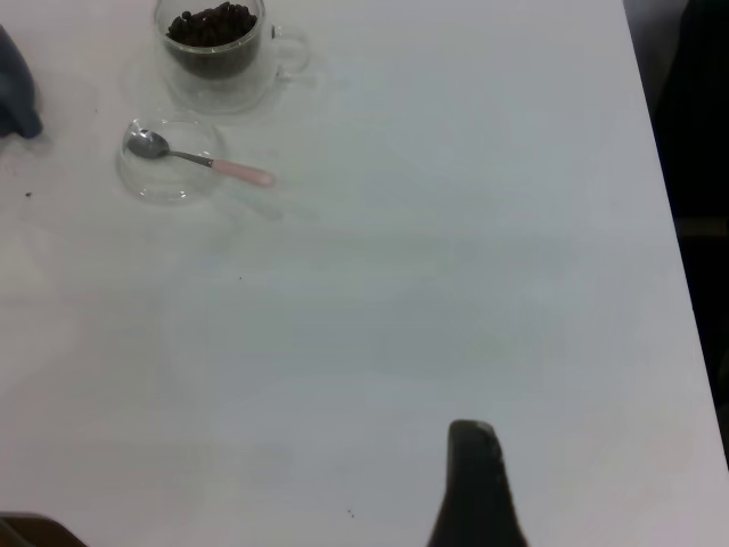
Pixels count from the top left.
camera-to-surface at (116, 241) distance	53 centimeters
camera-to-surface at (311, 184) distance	56 centimeters
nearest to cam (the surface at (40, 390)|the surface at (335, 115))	The surface at (40, 390)
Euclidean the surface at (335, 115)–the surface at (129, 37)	20 centimeters
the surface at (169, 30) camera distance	56 centimeters
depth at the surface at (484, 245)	54 centimeters
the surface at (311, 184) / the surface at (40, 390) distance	25 centimeters
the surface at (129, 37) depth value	63 centimeters
